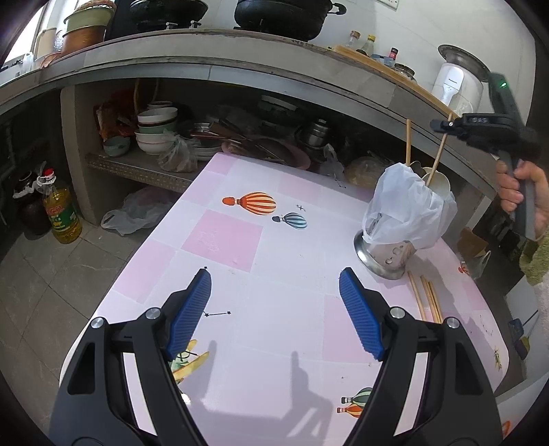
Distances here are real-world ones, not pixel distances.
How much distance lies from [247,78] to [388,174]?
32.9cm

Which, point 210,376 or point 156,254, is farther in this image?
point 156,254

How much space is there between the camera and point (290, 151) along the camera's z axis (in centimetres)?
69.5

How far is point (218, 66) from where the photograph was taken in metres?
0.347

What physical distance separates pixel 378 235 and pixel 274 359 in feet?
0.736

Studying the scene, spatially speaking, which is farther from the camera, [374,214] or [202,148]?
[202,148]

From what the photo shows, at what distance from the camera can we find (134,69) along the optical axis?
0.330 meters

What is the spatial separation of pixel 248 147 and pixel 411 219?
0.502 meters

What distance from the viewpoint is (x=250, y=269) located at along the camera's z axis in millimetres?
266

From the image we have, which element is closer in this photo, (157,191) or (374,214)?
(374,214)

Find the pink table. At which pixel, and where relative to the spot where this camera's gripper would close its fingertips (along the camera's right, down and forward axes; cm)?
(275, 274), offset (-0.1, 3.9, 13.9)

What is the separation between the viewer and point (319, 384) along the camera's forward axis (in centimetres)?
16.5

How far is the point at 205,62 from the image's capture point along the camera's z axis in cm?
31.1

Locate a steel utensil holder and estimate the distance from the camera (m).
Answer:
[386,256], 0.304 m

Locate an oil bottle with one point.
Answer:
(62, 213)

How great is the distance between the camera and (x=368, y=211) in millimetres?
340

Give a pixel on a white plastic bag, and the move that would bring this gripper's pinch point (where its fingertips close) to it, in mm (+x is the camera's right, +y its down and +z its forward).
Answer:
[408,209], offset (175, -46, 109)

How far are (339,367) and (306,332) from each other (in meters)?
0.059

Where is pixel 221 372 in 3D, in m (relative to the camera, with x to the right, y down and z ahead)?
(-0.052, 0.146, 0.156)

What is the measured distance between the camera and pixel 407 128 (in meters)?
0.248

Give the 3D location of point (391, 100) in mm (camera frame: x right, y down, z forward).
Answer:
(223, -228, 317)

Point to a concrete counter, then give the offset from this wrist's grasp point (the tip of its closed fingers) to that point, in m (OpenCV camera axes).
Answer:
[240, 65], offset (-0.066, -0.320, 0.184)
